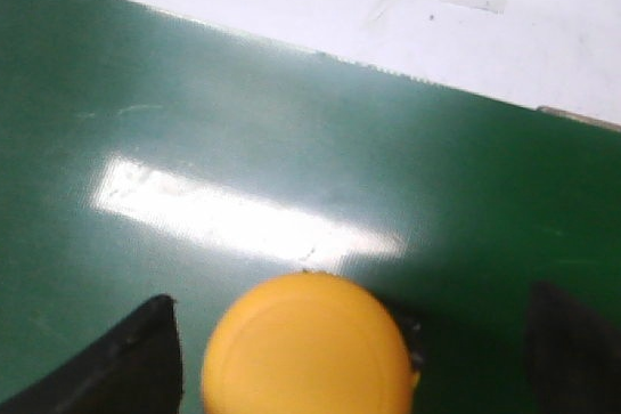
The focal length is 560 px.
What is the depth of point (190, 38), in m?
0.19
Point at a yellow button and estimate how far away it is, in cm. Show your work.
Pixel: (308, 374)
Opposite edges: (203, 369), (410, 369)
Size in the image = 410 - 203 = 207 px
Physical size ~ 3.9 cm
Distance = focal length * physical size / size in the image = 560 * 3.9 / 207 = 10.6 cm
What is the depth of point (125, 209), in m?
0.18
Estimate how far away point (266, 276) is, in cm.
17.7
